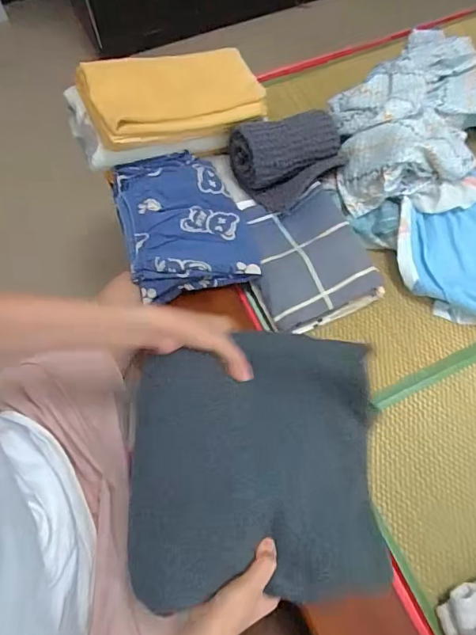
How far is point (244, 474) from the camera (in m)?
0.461
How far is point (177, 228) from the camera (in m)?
0.745
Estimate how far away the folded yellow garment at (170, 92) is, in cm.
78.7
